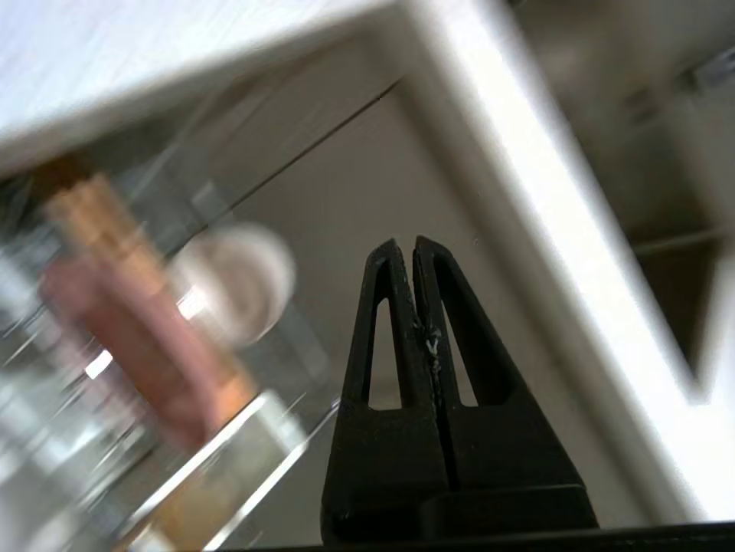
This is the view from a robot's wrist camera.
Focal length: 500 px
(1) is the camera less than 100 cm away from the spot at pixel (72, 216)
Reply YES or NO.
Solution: YES
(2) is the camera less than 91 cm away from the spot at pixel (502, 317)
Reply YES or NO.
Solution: YES
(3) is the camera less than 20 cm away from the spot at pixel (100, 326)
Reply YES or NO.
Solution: NO
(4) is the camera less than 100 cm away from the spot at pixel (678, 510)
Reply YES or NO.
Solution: YES
